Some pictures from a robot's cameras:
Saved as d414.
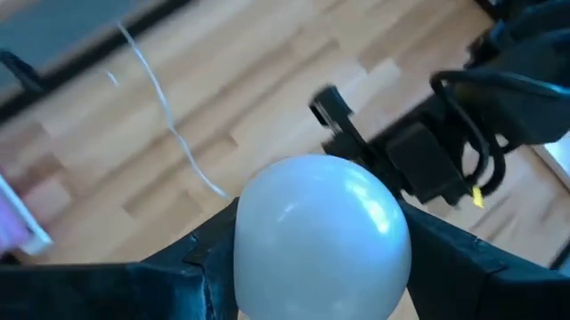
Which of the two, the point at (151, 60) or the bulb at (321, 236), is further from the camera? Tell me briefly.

The point at (151, 60), by depth.

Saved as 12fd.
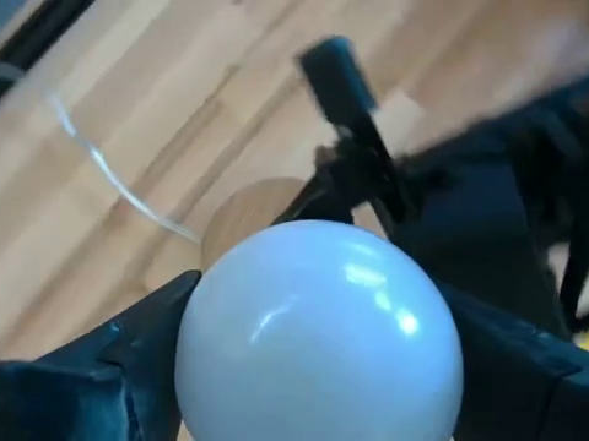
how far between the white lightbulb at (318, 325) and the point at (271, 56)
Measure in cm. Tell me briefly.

~35.8 cm

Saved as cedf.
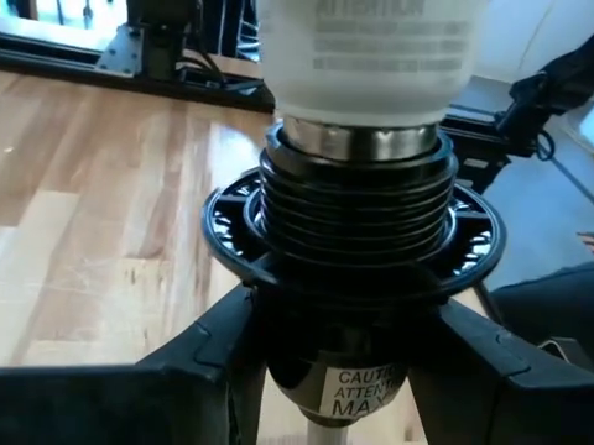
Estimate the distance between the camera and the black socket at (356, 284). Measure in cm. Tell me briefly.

Approximately 7.4 cm.

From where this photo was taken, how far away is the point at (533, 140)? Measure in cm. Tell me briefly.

I'd estimate 66.7 cm.

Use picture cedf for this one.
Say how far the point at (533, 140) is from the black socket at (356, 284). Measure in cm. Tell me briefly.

71.9 cm or so.

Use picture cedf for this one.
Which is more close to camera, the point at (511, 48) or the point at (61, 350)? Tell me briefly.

The point at (61, 350), I think.

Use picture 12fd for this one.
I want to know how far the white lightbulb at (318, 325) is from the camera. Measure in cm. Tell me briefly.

Roughly 7.4 cm from the viewpoint.

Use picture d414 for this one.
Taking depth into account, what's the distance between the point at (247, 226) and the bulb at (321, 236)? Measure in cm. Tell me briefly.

They're about 2.2 cm apart.

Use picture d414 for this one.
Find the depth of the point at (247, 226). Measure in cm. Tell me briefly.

About 8.4 cm.

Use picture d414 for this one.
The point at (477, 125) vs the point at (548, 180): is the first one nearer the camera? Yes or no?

yes

